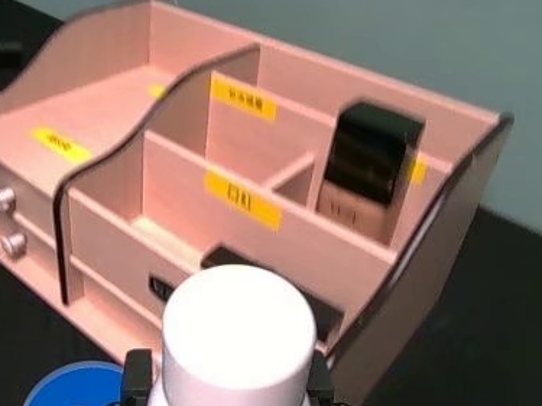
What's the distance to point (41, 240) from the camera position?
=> ~33.0 cm
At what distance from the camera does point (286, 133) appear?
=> ~33.9 cm
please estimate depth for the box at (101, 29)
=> ~40.3 cm
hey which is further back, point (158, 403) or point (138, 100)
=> Point (138, 100)
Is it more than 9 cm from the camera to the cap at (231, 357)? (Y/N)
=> Y
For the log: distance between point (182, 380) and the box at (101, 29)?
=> ~34.5 cm
